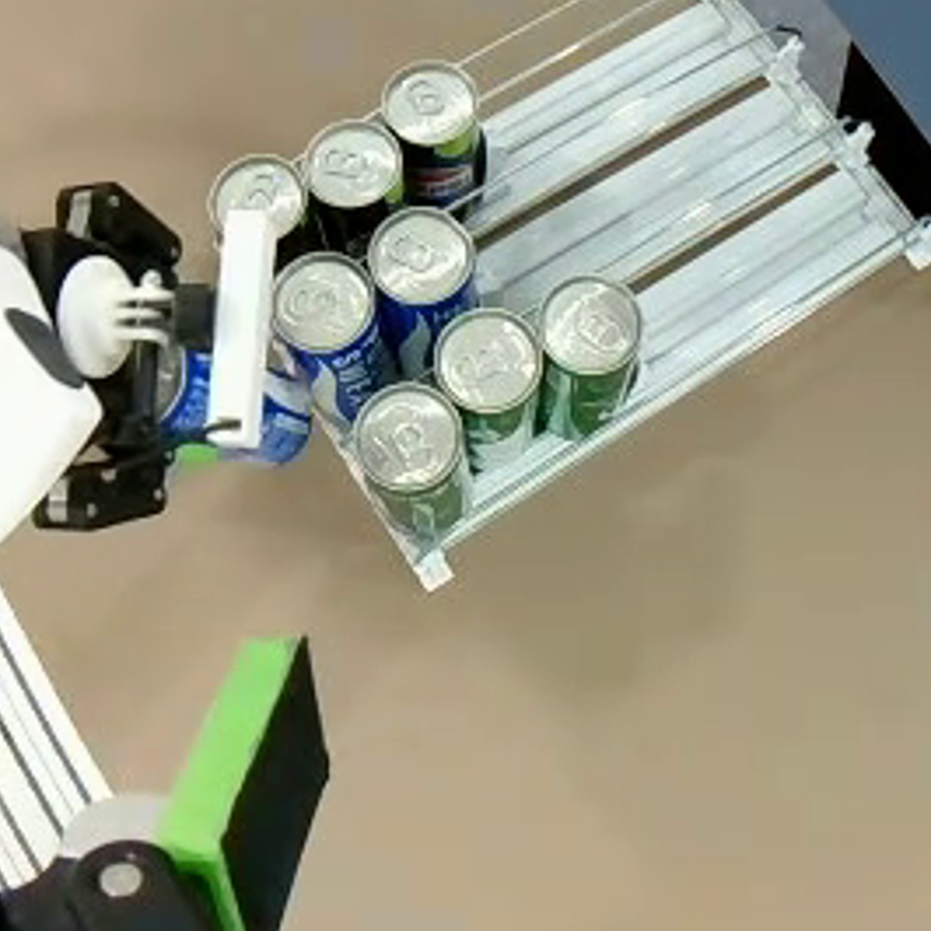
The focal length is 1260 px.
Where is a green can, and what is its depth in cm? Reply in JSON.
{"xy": [593, 327], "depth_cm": 60.4}
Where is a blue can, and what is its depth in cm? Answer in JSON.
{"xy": [323, 295], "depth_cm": 59.5}
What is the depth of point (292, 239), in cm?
63.2
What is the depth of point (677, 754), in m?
0.67
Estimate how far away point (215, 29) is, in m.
0.80
